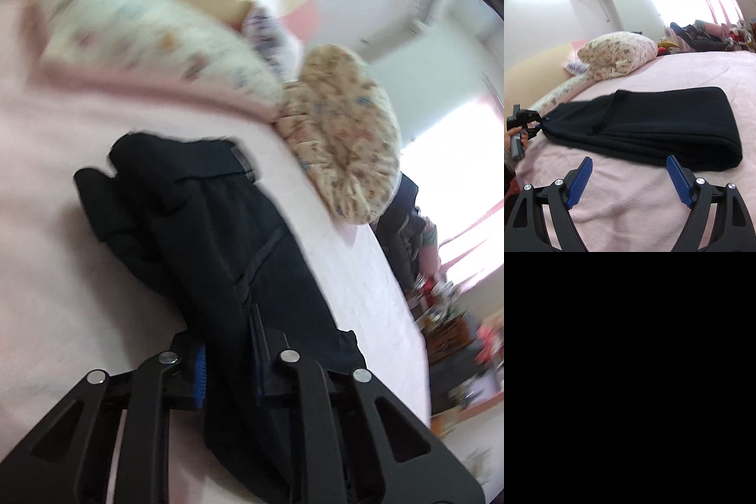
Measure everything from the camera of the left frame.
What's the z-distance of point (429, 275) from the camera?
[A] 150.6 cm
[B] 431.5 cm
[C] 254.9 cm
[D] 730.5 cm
A
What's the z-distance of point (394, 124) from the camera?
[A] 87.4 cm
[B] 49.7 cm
B
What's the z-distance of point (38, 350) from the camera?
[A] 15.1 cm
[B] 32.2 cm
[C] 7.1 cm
C
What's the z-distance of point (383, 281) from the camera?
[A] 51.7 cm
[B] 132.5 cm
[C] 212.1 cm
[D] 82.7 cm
D
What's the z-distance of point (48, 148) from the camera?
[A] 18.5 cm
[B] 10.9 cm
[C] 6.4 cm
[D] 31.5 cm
B
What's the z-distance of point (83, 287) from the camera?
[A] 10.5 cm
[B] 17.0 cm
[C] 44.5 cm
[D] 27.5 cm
A
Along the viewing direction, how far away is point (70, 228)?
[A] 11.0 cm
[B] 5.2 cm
A
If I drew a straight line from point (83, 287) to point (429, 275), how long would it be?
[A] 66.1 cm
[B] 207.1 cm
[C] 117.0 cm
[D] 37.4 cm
B
